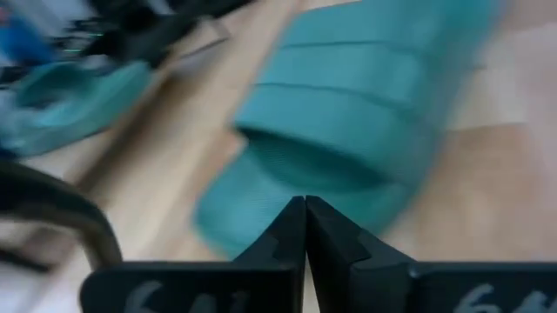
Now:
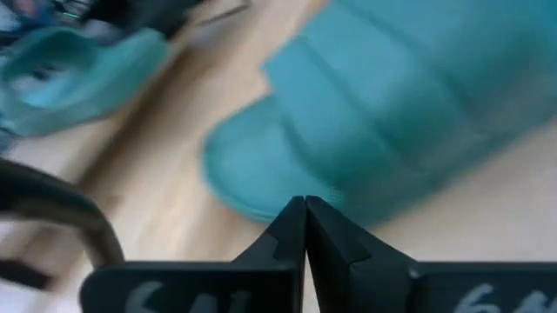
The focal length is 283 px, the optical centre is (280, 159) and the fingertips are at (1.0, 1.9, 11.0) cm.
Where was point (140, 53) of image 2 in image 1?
[129, 80]
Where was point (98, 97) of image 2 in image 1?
[95, 116]
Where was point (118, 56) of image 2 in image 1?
[112, 83]
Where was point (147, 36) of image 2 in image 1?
[135, 66]
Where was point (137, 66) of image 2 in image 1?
[127, 90]
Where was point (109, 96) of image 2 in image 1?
[104, 114]
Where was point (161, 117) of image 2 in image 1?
[152, 133]
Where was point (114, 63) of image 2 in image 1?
[108, 89]
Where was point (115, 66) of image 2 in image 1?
[108, 91]
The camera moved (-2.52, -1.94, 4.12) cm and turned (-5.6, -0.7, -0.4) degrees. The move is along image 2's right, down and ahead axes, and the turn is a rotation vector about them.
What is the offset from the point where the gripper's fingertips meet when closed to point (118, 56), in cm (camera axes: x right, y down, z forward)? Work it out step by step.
In image 1: (112, 83)
Lens distortion: small
Corrected for the turn = (112, 83) rotated by (5.6, 0.7, 0.4) degrees = (112, 52)
Disparity in x = 112 - 118 = -6 px, too small to triangulate
Depth by eye ≈ 27.0 cm
Right of the camera ≈ -15.6 cm
Down from the camera ≈ -9.9 cm
Offset = (right, down, depth) - fingertips = (-15.6, -9.9, 27.0) - (1.0, 1.9, 11.0) = (-16.6, -11.8, 16.0) cm
Between the fingers? no
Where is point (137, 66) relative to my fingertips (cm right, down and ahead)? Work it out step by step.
In image 1: (127, 90)
Lens distortion: small
Corrected for the turn = (127, 90) rotated by (5.6, 0.7, 0.4) degrees = (128, 59)
Disparity in x = 128 - 137 = -9 px, too small to triangulate
Depth by eye ≈ 26.8 cm
Right of the camera = (x - centre x) × depth / focal length = (137 - 280) × 26.8 / 283 = -13.5 cm
Down from the camera = (y - centre y) × depth / focal length = (66 - 159) × 26.8 / 283 = -8.8 cm
Offset = (right, down, depth) - fingertips = (-13.5, -8.8, 26.8) - (1.0, 1.9, 11.0) = (-14.5, -10.7, 15.8) cm
Between the fingers? no
